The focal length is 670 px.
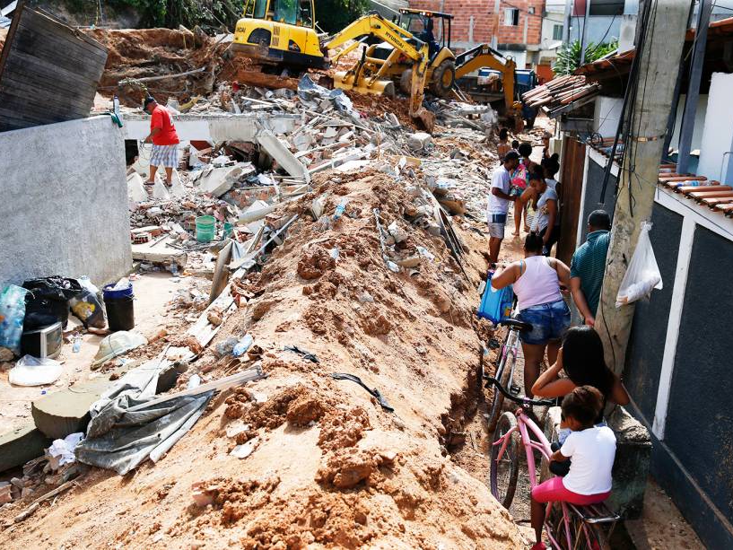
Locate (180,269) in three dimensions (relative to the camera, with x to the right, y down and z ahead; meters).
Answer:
(-2.94, -0.08, 10.63)

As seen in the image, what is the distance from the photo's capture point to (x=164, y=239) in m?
11.6

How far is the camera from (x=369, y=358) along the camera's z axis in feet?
19.0

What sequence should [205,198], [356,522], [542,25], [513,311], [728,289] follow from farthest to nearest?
[542,25] > [205,198] > [513,311] > [728,289] > [356,522]

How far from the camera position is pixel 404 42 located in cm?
2120

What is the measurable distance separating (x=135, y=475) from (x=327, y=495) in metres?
1.95

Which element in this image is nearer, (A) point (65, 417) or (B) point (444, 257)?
(A) point (65, 417)

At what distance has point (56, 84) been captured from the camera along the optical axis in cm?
854

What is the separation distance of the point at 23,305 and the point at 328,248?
337 centimetres

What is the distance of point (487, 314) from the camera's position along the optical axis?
6.87 metres

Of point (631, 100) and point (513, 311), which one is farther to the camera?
point (513, 311)

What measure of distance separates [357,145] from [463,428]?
10.3 meters

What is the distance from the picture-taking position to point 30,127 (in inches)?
312

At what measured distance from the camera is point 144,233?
11.7 meters

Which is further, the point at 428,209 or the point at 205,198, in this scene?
the point at 205,198

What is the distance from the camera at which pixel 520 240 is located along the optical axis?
528 inches

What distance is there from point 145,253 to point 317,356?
21.3 ft

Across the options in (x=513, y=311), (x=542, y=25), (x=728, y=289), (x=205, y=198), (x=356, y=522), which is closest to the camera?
(x=356, y=522)

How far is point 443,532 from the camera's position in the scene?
11.3ft

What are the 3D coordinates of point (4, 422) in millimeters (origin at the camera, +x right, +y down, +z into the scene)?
(-3284, 1334, 6121)

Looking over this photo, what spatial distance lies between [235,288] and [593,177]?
4888 millimetres

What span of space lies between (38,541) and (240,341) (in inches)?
80.8

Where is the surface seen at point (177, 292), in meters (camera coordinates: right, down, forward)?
(-2.71, 0.26, 9.64)
